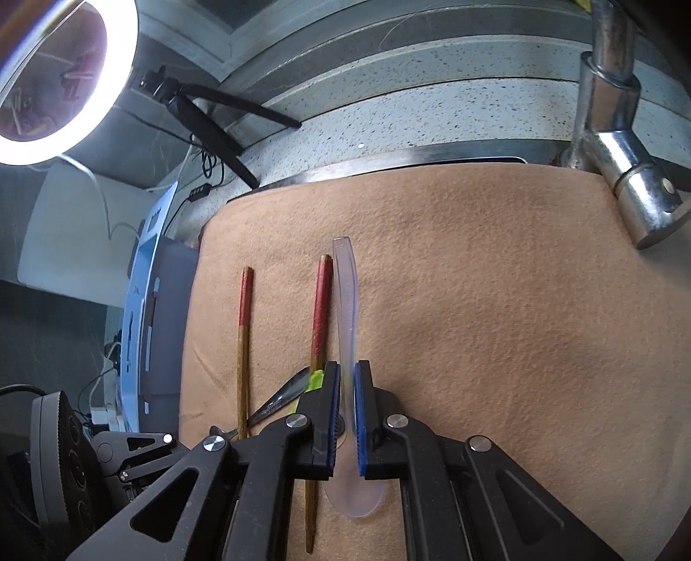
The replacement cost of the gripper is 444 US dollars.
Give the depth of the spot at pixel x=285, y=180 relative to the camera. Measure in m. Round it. About 0.27 m from the camera.
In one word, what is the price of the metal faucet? Unknown
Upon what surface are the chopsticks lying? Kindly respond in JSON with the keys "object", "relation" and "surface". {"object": "chopsticks", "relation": "on", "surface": "tan cloth"}
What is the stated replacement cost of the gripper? The stated replacement cost of the gripper is 444 US dollars.
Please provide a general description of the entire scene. A black two-fingered gripper reaches over a tan cloth, with a translucent utensil between its fingers and chopsticks with red ends lying nearby. A lit ring light, a small black tripod and a blue-grey container stand to the left. A metal faucet and a speckled light-coloured ledge are visible towards the back.
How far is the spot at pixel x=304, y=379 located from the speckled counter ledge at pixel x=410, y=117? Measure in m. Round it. approx 0.24 m
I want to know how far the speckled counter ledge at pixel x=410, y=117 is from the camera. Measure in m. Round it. It's roughly 0.20 m from the lens.
